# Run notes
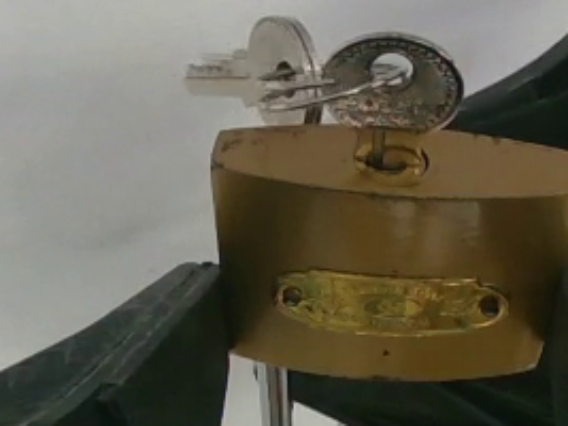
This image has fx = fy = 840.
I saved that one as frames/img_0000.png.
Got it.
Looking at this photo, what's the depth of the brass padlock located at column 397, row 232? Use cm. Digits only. 12.1
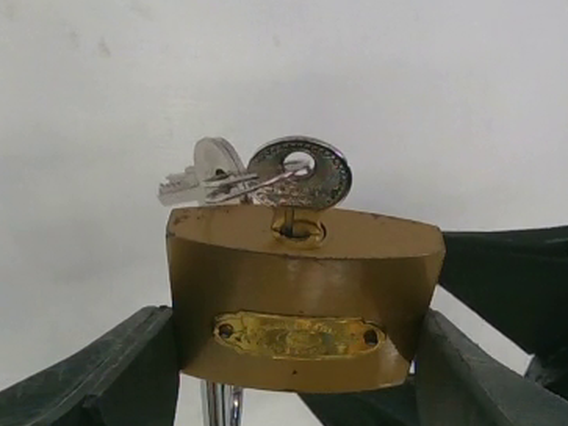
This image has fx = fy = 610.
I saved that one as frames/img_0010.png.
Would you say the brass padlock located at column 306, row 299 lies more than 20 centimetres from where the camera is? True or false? false
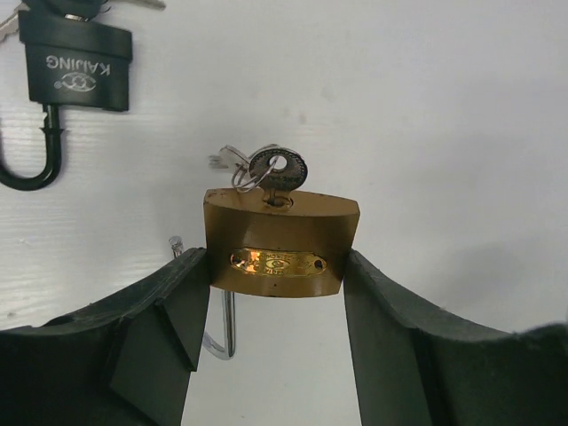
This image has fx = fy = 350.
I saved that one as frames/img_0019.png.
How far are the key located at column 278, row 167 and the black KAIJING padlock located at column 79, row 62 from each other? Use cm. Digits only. 14.8
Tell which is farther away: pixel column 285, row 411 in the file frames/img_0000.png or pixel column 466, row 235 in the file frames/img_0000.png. pixel column 285, row 411 in the file frames/img_0000.png
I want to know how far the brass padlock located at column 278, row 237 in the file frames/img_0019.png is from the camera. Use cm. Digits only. 12.6
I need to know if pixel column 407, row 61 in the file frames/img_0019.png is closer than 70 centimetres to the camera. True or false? true
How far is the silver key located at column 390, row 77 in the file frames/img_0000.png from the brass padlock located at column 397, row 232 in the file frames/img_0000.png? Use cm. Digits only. 2.5
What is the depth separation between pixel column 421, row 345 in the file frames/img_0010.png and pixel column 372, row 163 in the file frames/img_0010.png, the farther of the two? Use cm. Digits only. 31.3
